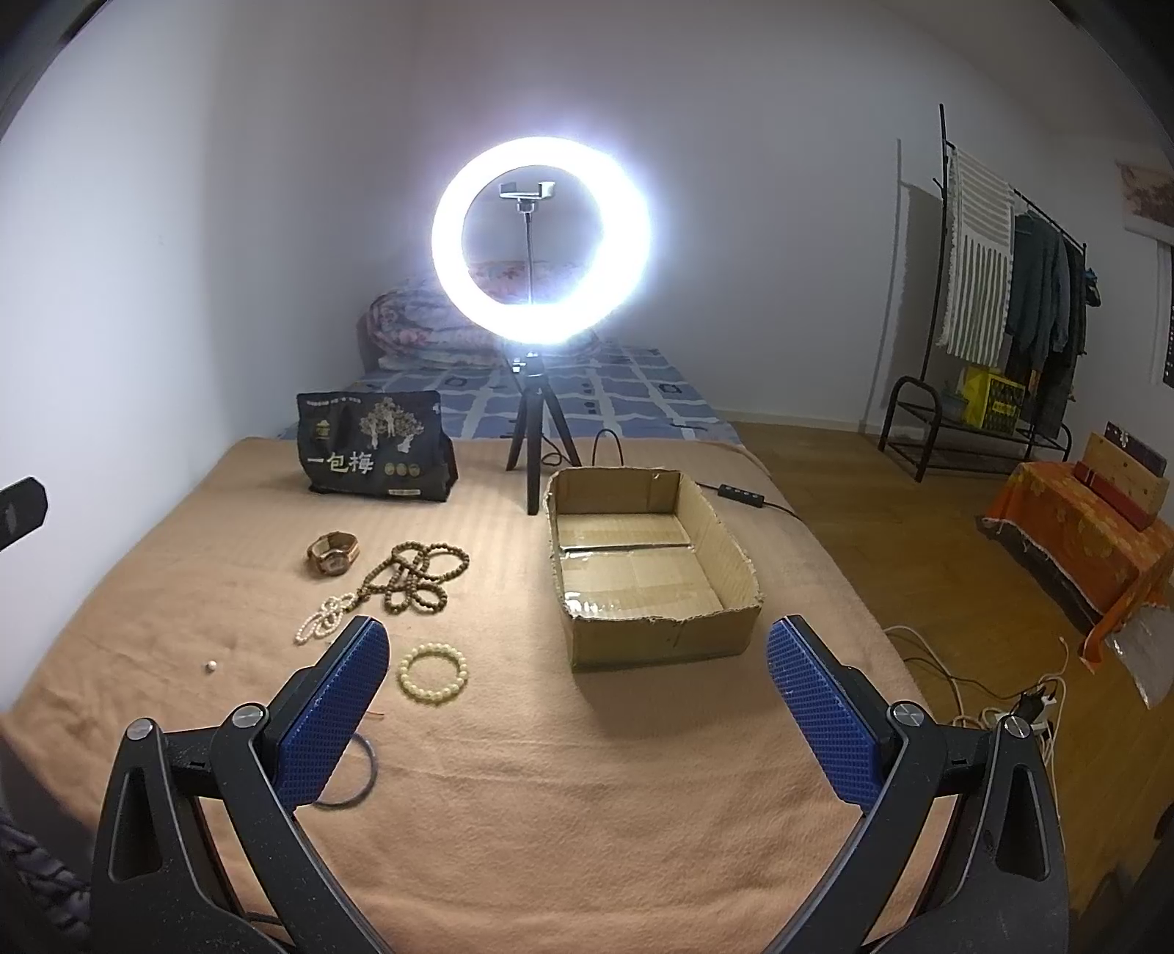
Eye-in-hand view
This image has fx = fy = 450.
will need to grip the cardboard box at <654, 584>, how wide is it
19.1cm

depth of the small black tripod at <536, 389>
57.3cm

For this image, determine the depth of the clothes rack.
162.3cm

